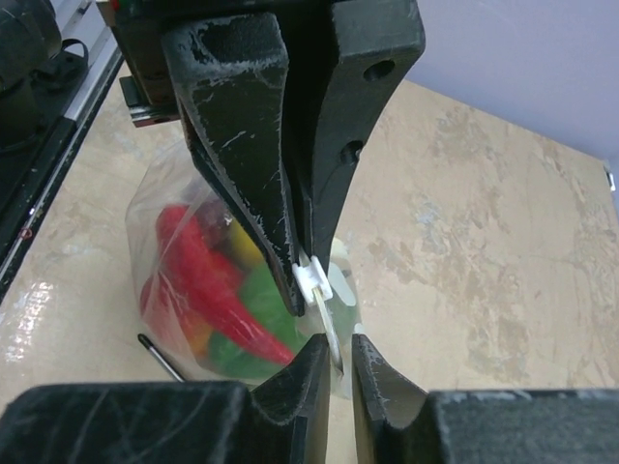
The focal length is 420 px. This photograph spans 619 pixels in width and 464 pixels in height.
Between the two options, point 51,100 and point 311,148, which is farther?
point 51,100

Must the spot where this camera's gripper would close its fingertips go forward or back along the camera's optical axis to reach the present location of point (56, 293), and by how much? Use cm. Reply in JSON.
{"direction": "forward", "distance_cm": 19.1}

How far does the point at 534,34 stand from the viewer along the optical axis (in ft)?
1.707

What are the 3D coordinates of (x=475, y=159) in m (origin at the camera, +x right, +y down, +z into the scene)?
(0.228, -0.099, 0.558)

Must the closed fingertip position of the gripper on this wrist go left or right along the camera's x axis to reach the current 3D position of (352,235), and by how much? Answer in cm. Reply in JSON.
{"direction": "right", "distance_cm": 3.5}

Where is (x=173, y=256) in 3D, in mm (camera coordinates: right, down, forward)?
(-76, 14, 245)

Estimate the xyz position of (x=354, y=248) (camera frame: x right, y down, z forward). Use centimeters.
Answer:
(4.8, 1.8, 43.6)

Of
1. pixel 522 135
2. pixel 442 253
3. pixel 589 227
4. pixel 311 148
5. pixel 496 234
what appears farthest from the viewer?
pixel 522 135

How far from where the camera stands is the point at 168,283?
0.249 metres

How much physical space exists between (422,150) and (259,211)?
1.472ft

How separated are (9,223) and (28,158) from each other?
6.0 centimetres

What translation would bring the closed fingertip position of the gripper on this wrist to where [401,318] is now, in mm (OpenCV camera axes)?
(83, 49, 271)

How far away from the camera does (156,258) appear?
10.42 inches

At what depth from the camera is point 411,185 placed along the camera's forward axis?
49.9 centimetres

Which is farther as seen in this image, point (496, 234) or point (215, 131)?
point (496, 234)

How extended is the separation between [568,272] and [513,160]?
0.174 meters

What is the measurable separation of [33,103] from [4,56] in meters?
0.089

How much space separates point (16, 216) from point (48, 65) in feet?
0.500

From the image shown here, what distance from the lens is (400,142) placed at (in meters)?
0.526

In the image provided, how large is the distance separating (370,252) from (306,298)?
29.5 centimetres

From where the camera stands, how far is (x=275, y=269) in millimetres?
154

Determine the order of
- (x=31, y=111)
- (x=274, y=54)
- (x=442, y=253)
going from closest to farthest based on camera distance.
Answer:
1. (x=274, y=54)
2. (x=31, y=111)
3. (x=442, y=253)

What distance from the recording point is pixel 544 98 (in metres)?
0.597

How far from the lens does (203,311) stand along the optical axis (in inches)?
9.11

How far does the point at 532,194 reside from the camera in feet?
1.852

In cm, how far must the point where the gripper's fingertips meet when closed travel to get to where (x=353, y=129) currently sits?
7.3

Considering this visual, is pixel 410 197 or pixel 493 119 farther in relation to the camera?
pixel 493 119
